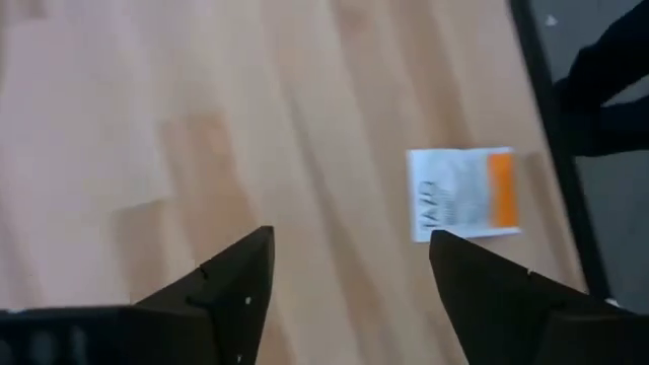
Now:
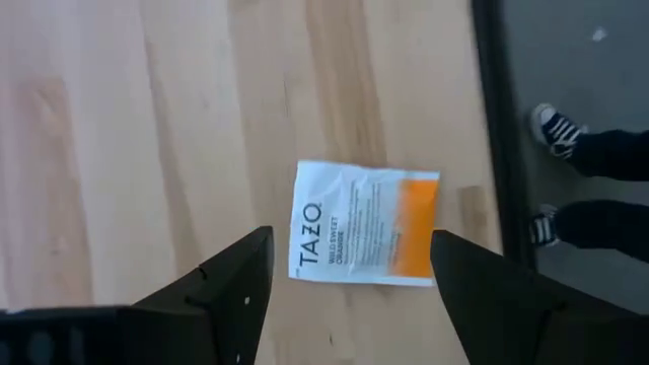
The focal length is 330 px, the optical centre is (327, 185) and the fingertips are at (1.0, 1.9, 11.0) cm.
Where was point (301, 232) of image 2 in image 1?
[419, 204]
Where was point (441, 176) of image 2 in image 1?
[513, 148]
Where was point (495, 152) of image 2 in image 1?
[546, 124]
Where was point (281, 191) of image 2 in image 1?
[399, 174]
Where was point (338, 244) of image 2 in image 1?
[450, 210]
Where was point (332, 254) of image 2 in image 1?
[447, 218]
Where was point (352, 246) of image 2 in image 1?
[461, 210]
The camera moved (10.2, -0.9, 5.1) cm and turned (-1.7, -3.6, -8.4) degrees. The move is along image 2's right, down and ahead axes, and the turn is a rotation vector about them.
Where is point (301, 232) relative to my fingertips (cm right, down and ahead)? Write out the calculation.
In image 1: (419, 204)
Lens distortion: small
Without the rotation = (419, 204) rotated by (1.7, 3.6, 8.4) degrees = (438, 209)
Shift in x = 438 - 301 = 137 px
Pixels from centre = 438 - 327 = 111 px
Depth = (focal length * move right - pixels from centre * move ahead) / shift = (330 * 10.2 - 111 * 5.1) / 137 = (3366 - 566.1) / 137 = 2799.9 / 137 = 20.4 cm
Right of the camera = (x - centre x) * depth / focal length = (301 - 327) * 20.4 / 330 = -1.6 cm
Down from the camera = (y - centre y) * depth / focal length = (232 - 185) * 20.4 / 330 = 2.9 cm
From the fingertips = (right, down, depth) - fingertips = (-1.6, 2.9, 20.4) - (1.0, 1.9, 11.0) = (-2.6, 1.0, 9.4) cm
Would the fingertips close on that exact spot? no
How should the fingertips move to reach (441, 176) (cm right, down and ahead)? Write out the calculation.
In image 1: (513, 148)
Lens distortion: small
Without the rotation = (513, 148) rotated by (1.7, 3.6, 8.4) degrees = (546, 167)
Shift in x = 546 - 441 = 105 px
Pixels from centre = 546 - 327 = 219 px
Depth = (focal length * move right - pixels from centre * move ahead) / shift = (330 * 10.2 - 219 * 5.1) / 105 = (3366 - 1116.9) / 105 = 2249.1 / 105 = 21.4 cm
Right of the camera = (x - centre x) * depth / focal length = (441 - 327) * 21.4 / 330 = 7.4 cm
Down from the camera = (y - centre y) * depth / focal length = (176 - 185) * 21.4 / 330 = -0.6 cm
From the fingertips = (right, down, depth) - fingertips = (7.4, -0.6, 21.4) - (1.0, 1.9, 11.0) = (6.4, -2.5, 10.4) cm
Would the fingertips close on that exact spot? no
